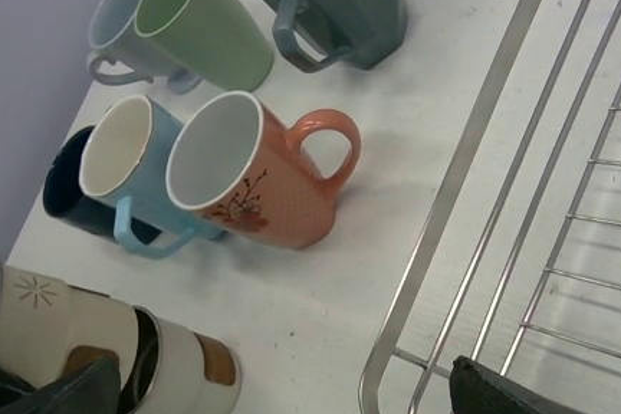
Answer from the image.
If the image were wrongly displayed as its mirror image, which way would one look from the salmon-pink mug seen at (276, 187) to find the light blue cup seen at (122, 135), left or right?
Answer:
Right.
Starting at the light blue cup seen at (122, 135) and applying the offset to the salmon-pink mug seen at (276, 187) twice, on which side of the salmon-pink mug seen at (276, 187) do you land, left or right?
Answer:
Right.
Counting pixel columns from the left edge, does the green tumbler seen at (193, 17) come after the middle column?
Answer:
No.
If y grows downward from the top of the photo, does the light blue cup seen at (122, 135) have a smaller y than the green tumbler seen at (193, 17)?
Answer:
No.
